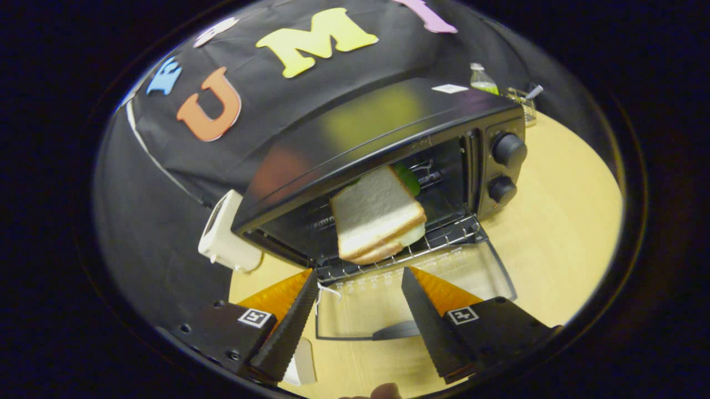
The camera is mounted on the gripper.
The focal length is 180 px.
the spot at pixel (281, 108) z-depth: 19.3 inches
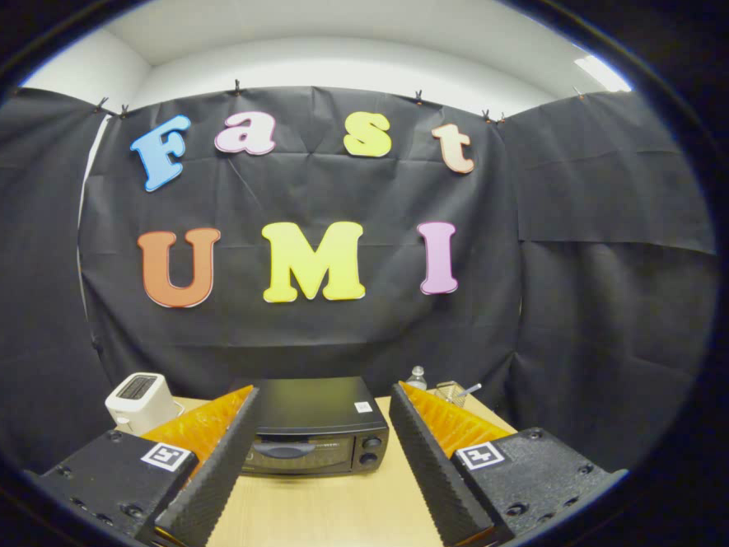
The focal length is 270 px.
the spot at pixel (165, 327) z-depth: 29.8 inches
